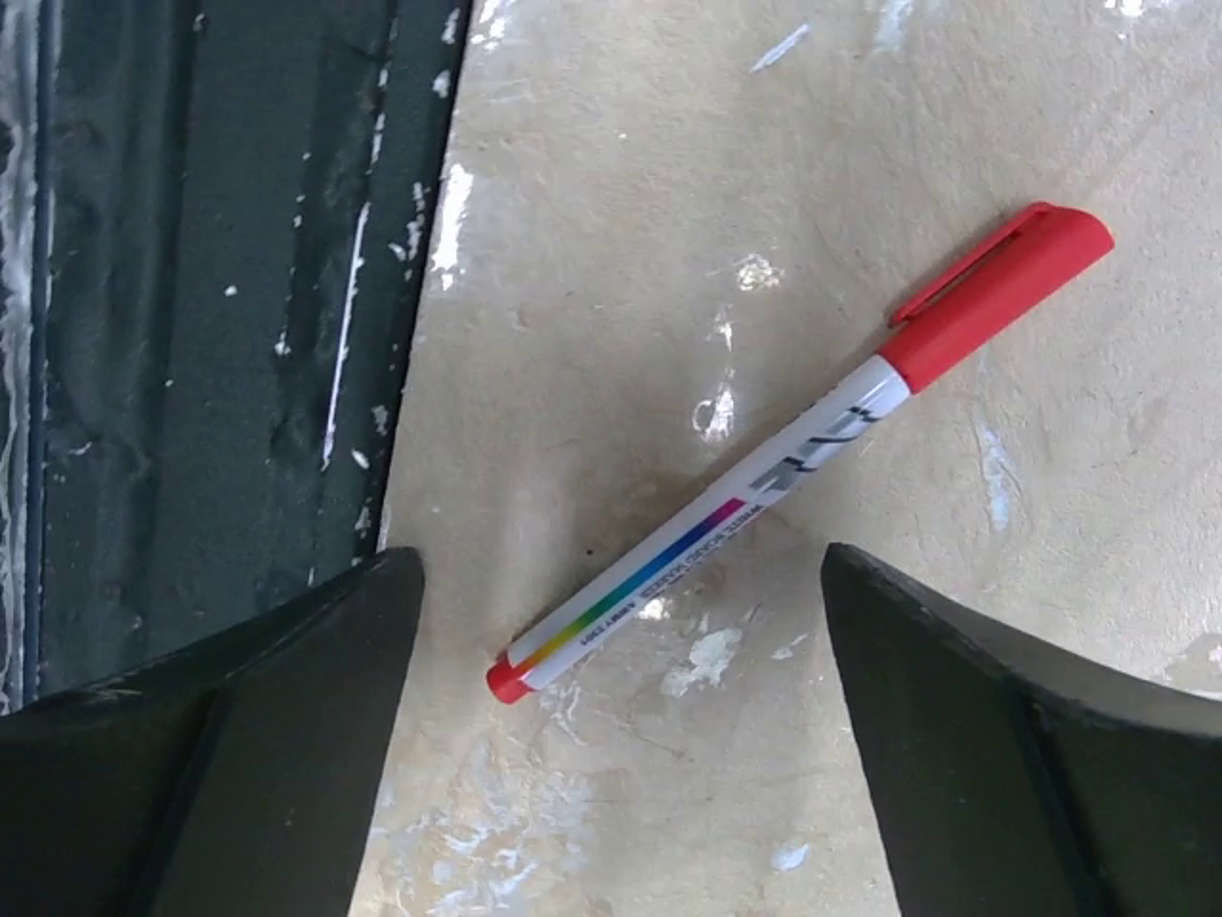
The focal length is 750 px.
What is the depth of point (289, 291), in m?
0.13
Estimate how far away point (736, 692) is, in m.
0.16
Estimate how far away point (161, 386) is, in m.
0.13
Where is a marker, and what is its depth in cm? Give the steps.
Pixel: (1045, 247)
Opposite edges: (486, 677), (1087, 214)
Span in pixels = sqrt((1087 - 486)**2 + (677 - 214)**2) = 759 px
Real span ~ 13.9 cm
Distance from the camera = focal length * real span / span in pixels = 750 * 13.9 / 759 = 13.7 cm
